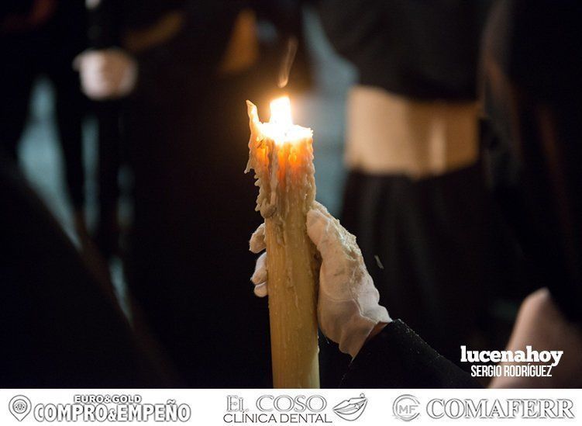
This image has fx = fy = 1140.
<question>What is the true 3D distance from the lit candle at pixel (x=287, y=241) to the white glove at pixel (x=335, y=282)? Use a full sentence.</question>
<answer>The straight-line distance between the lit candle at pixel (x=287, y=241) and the white glove at pixel (x=335, y=282) is 5.5cm.</answer>
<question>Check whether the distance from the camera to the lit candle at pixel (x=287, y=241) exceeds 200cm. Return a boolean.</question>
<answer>False</answer>
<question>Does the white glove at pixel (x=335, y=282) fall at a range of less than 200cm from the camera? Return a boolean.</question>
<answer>True</answer>
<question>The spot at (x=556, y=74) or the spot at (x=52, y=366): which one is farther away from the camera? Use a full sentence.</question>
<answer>Of the spot at (x=556, y=74) and the spot at (x=52, y=366), the one sitting further away is the spot at (x=556, y=74).</answer>
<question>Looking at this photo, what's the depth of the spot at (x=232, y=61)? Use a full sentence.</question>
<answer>The distance between the camera and the spot at (x=232, y=61) comes out to 147.7cm.</answer>
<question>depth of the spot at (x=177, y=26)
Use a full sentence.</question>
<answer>The depth of the spot at (x=177, y=26) is 148.5cm.</answer>
